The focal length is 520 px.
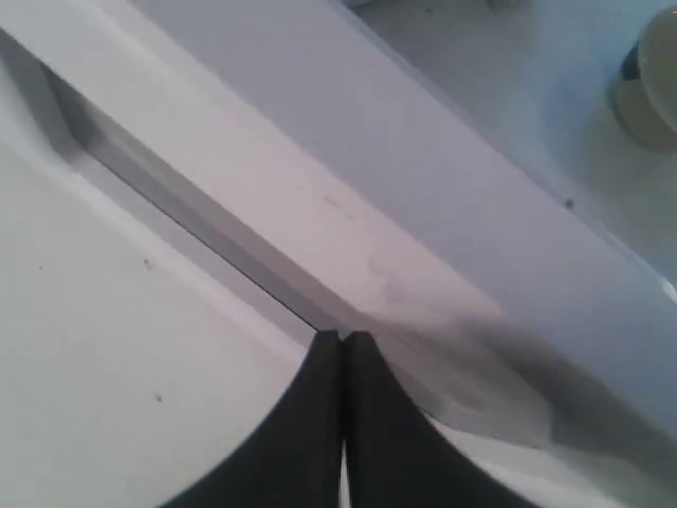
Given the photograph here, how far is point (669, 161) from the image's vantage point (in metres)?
0.460

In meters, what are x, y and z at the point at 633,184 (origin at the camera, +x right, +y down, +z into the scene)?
(0.249, -0.038, 0.441)

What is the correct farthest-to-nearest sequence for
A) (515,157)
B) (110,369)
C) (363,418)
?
(515,157) → (110,369) → (363,418)

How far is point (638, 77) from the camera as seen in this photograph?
402mm

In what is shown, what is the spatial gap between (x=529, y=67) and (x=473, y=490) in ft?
1.460

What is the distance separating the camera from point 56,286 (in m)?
0.308

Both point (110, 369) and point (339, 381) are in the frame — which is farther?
point (110, 369)

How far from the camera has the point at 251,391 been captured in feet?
1.048

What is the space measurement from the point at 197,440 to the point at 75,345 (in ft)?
0.291

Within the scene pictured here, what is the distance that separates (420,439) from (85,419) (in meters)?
0.275

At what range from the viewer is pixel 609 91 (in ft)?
1.515

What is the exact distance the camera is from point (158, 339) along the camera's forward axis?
0.314 m

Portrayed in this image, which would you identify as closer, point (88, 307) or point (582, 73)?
point (88, 307)

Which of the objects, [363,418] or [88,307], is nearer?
[363,418]

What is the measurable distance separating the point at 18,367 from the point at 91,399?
43mm

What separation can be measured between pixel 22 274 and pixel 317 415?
0.938 feet

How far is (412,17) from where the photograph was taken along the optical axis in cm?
42.3

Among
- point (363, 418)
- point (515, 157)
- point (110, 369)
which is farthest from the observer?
point (515, 157)

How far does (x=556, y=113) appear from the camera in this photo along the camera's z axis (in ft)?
1.442

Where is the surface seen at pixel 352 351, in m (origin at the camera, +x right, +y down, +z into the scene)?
(0.003, 0.024, 0.104)

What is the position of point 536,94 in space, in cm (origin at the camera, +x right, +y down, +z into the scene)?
(16.8, -11.4, 44.0)

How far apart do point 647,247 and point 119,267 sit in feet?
1.312

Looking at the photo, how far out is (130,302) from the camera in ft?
1.036
